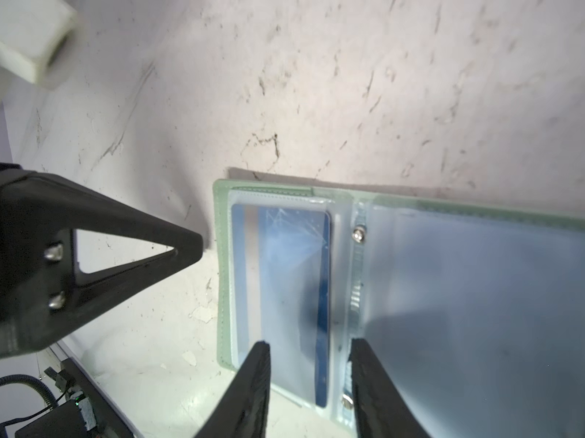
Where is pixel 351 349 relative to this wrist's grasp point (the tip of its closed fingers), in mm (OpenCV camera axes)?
(19, 3, 9)

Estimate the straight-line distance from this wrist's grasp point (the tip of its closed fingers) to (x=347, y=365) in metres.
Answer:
0.026

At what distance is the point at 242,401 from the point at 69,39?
0.140 metres

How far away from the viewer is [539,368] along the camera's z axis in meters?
0.070

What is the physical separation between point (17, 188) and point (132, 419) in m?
0.285

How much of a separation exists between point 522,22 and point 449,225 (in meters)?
0.057

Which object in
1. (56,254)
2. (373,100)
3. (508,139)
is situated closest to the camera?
(508,139)

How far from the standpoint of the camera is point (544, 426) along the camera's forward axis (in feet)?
0.233

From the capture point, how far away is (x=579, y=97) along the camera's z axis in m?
0.060

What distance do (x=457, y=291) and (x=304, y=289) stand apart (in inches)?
2.47

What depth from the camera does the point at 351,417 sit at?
0.377 feet

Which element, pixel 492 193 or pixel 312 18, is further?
pixel 312 18

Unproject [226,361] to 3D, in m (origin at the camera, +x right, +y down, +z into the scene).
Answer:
(-0.042, 0.087, 0.166)

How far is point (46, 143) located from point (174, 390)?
1.035ft

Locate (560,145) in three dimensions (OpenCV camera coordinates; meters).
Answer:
(0.074, -0.019, 0.063)

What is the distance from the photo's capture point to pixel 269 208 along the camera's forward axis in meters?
0.124

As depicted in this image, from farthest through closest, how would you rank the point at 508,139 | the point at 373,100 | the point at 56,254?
the point at 56,254 → the point at 373,100 → the point at 508,139

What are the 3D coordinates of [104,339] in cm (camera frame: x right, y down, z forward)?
(-21.1, 12.7, 29.5)

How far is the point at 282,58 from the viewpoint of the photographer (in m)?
0.109

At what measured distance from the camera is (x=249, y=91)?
12.2 cm

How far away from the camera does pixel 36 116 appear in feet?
1.067

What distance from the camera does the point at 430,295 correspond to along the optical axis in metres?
0.085

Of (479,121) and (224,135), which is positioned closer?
(479,121)

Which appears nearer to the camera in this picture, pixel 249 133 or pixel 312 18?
pixel 312 18

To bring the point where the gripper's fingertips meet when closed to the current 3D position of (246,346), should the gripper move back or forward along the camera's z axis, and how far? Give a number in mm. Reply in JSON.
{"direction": "forward", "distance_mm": 53}

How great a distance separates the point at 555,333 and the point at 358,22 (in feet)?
0.371

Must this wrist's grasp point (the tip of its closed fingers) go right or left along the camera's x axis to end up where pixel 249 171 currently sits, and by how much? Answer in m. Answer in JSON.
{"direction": "left", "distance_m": 0.029}
